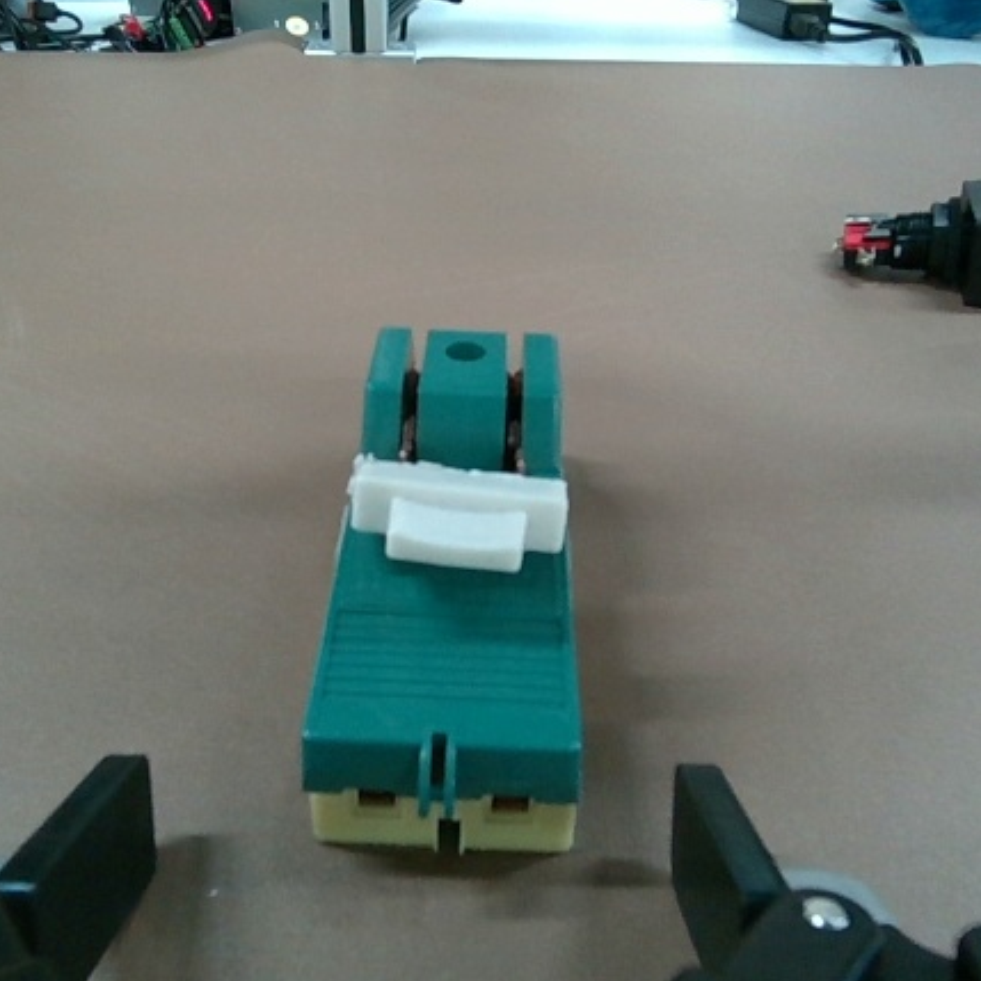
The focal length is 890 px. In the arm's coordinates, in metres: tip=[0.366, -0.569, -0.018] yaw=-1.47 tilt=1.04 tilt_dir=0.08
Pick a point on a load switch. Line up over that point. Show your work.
Load switch: pixel (444, 641)
Spot straight below the gripper: (411, 813)
Error right in the image ≈ 0.006 m
Error up in the image ≈ 0.007 m
Image right, in the arm's axes = (cos(yaw), sin(yaw)) = (cos(-1.47), sin(-1.47)) = (0.101, -0.995)
Image up, in the arm's axes = (-sin(yaw), cos(yaw)) = (0.995, 0.101)
Move = error right · image right + error up · image up = 0.006 · (0.101, -0.995) + 0.007 · (0.995, 0.101) = (0.008, -0.005) m
New position = tip + move = (0.366, -0.569) + (0.008, -0.005) = (0.374, -0.574) m
Length of the move = √(0.008² + (-0.005)²) = 0.009 m
Already lined up (within 0.02 m)? 0.009 < 0.02, so yes
